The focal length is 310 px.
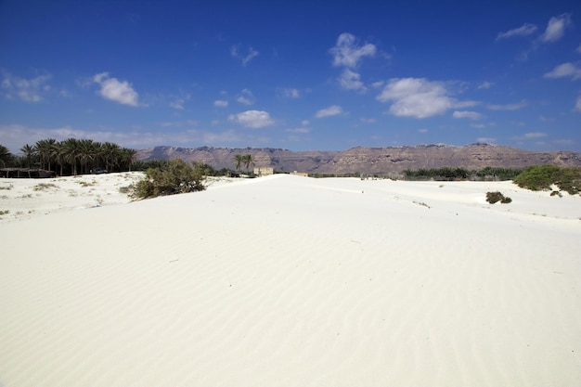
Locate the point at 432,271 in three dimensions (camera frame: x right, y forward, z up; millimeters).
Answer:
(2176, 4766, -1199)

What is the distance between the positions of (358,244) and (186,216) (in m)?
4.86

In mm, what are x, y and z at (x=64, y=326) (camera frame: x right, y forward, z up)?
(-2417, 3314, -1419)

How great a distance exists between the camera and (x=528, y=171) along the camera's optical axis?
26.9m

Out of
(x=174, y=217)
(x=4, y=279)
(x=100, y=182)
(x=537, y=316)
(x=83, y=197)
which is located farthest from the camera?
(x=100, y=182)

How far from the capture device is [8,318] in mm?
3488

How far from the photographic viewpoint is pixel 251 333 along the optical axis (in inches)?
124

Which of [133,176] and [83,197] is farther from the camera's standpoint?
[133,176]

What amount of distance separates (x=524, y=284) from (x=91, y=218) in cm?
983

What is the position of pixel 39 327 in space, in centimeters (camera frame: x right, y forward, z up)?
(-270, 334, -144)

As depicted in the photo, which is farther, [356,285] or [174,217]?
[174,217]

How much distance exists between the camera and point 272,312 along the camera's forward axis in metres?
3.53

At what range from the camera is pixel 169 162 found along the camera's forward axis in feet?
62.0

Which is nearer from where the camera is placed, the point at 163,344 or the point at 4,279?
the point at 163,344

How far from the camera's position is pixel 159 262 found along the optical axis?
197 inches

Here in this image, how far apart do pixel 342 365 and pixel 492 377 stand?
125 centimetres

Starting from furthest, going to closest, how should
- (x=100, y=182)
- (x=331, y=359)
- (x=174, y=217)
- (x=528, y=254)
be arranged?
1. (x=100, y=182)
2. (x=174, y=217)
3. (x=528, y=254)
4. (x=331, y=359)

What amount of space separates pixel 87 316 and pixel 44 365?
72cm

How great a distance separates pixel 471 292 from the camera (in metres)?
4.07

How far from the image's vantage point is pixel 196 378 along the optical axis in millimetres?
2562

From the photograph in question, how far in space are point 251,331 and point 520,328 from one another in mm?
2834

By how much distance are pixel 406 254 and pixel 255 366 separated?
3.74 m

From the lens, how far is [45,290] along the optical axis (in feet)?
13.8
